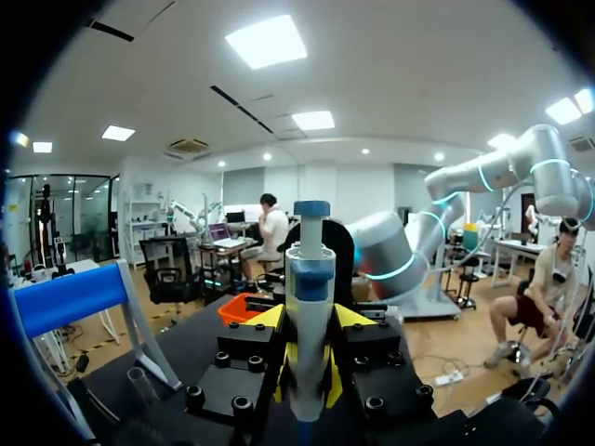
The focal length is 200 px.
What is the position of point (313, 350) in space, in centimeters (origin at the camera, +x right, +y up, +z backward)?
(0.4, -6.7, -9.7)

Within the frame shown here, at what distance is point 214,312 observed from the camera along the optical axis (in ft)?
2.00

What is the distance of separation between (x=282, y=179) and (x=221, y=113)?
3287mm

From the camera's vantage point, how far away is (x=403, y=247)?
1.038ft

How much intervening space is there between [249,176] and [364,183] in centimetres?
349.0

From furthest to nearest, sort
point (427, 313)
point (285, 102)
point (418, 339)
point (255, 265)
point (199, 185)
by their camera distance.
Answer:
point (199, 185)
point (255, 265)
point (285, 102)
point (427, 313)
point (418, 339)

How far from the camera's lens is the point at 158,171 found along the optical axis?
12.370 feet

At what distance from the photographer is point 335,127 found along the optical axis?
122.93 inches

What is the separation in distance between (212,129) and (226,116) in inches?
21.97

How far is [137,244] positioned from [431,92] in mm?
5857

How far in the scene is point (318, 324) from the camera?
0.305 ft

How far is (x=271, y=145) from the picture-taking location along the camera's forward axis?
3.77 metres

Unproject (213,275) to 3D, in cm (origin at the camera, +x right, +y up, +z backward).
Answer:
(-102.0, -47.2, -195.2)

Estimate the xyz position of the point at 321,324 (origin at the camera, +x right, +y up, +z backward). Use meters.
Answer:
(0.007, -0.047, -0.093)

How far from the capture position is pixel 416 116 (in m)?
2.29

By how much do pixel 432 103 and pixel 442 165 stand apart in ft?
10.63

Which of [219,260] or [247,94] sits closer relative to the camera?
[247,94]

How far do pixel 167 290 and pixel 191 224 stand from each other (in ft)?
4.91

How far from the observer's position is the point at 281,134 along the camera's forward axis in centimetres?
344.7

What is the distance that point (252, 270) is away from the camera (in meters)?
3.58

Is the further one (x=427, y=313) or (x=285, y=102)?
(x=285, y=102)

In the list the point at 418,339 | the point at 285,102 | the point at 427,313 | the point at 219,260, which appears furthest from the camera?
the point at 219,260
